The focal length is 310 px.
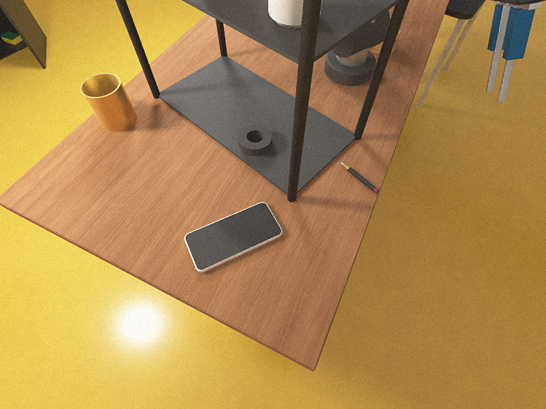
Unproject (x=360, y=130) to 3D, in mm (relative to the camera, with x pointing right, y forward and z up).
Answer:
(169, 595, 143)

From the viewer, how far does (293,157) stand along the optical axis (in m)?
0.440

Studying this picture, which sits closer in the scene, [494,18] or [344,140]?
[494,18]

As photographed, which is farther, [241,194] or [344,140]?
[344,140]

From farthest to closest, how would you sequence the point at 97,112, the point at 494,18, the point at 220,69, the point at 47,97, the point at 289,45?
the point at 47,97, the point at 220,69, the point at 97,112, the point at 494,18, the point at 289,45

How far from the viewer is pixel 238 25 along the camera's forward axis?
0.361m

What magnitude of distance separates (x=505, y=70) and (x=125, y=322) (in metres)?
1.159

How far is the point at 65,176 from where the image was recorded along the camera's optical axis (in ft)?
1.858

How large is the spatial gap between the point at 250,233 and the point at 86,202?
0.295m

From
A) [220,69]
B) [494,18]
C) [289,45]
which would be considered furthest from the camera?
[220,69]

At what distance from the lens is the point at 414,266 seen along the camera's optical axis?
3.706 ft

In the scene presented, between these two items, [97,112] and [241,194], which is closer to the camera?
[241,194]

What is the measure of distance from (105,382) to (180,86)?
0.889 metres

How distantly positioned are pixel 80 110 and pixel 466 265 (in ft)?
6.131

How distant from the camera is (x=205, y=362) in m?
0.962

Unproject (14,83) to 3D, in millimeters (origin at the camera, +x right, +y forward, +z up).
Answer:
(-1389, 1661, 651)

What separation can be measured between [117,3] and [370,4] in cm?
41.0

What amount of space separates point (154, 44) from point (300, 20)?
1.847 metres

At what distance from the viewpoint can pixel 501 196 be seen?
50.93 inches

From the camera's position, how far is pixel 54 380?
0.935 metres

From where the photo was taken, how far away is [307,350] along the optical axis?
1.364 feet

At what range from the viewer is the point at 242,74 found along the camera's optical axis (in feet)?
2.352

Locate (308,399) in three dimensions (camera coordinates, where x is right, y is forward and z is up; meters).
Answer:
(0.104, 0.912, -0.575)
